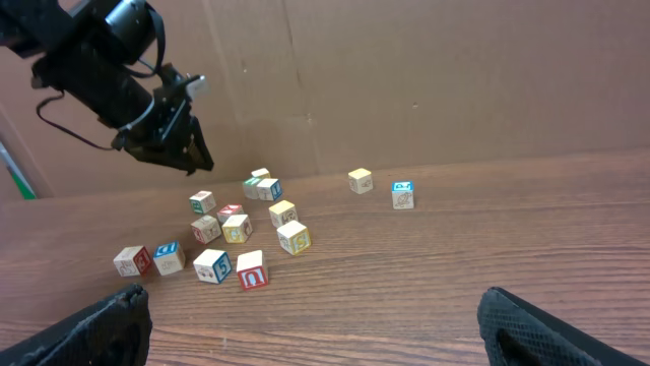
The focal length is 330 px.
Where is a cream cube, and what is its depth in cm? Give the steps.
Location: (360, 177)
Edges: (358, 168), (362, 192)
Span in pixels = sqrt((362 - 358)^2 + (192 - 168)^2) = 24 px
Physical span: about 4.1 cm
Depth = focal length * physical span / span in pixels = 330 * 4.1 / 24 = 56.4 cm
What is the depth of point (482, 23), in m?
0.493
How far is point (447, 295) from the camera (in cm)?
32.6
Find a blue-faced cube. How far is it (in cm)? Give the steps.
Location: (402, 187)
Edges: (403, 181), (403, 208)
Span in pixels = 208 - 181 = 27 px
Physical span: about 4.0 cm
Depth = focal length * physical span / span in pixels = 330 * 4.0 / 27 = 48.9 cm
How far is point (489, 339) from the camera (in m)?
0.090
